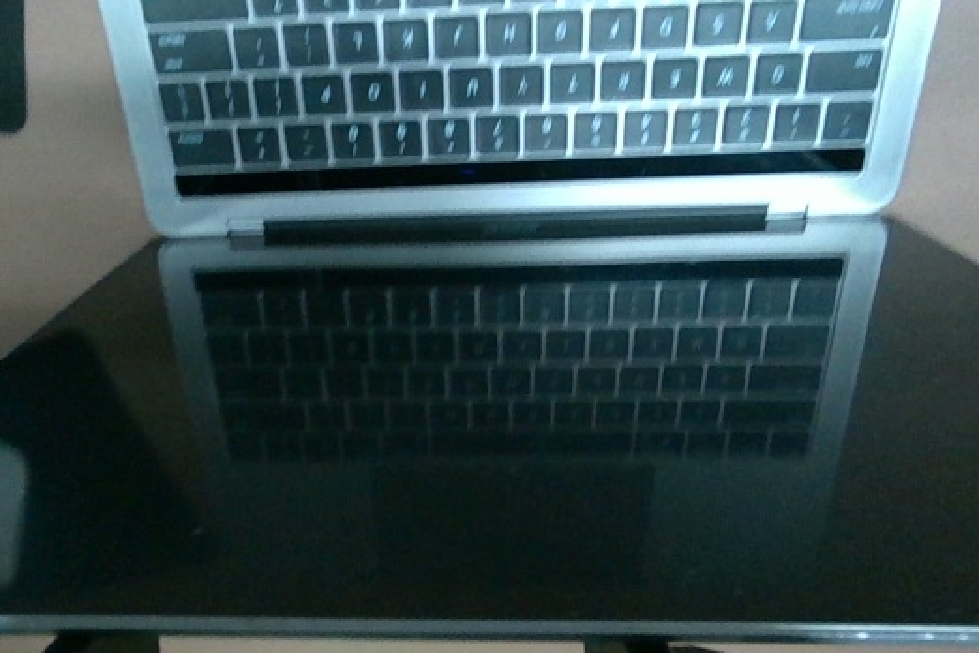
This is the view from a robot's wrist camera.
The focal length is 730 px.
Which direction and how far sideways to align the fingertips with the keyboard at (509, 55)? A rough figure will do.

Right: 0.04 m.

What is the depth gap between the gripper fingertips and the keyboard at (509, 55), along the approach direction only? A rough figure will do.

0.12 m.

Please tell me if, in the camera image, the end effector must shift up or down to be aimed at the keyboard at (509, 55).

Up.

